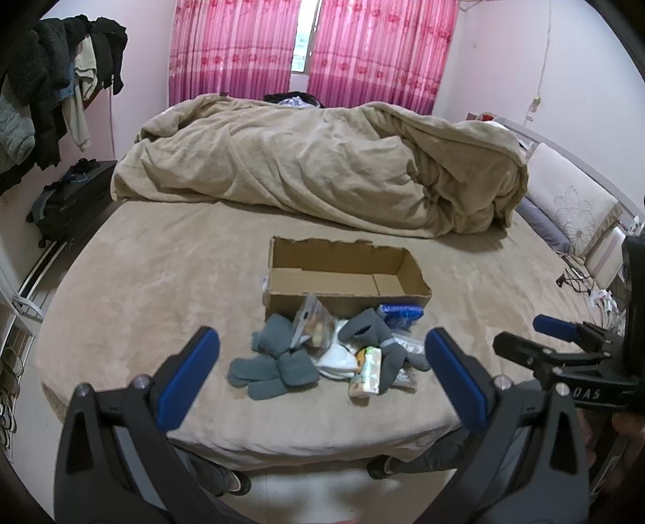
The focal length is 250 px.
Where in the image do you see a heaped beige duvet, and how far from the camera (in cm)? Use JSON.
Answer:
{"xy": [323, 161], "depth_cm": 54.4}

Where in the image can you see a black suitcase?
(69, 202)

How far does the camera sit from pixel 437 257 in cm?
57.6

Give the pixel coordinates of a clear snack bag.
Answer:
(315, 327)

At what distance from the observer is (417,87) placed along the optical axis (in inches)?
86.84

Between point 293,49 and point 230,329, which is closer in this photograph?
point 230,329

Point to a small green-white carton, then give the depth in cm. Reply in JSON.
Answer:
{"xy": [369, 371], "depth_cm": 28.8}

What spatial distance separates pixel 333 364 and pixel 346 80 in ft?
9.242

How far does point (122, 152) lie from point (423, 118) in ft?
7.528

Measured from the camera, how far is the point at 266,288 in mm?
374

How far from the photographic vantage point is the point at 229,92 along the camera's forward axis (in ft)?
6.897

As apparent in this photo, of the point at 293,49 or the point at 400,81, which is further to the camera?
the point at 400,81

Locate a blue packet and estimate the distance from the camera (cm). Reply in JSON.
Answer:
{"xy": [401, 312], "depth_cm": 34.4}

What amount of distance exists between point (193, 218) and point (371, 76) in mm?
2654

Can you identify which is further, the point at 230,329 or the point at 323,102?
the point at 323,102

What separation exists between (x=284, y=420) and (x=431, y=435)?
0.260 m

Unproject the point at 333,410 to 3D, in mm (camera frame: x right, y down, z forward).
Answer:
(17, 197, 286)

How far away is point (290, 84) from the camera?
2.182 m

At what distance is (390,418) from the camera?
28.8cm

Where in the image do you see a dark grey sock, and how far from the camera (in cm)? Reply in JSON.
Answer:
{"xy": [375, 340], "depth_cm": 31.1}

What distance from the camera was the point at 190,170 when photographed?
0.524 m

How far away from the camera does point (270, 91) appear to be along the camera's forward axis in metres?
2.180

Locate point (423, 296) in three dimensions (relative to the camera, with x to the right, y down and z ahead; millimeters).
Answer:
(158, 55, 356)
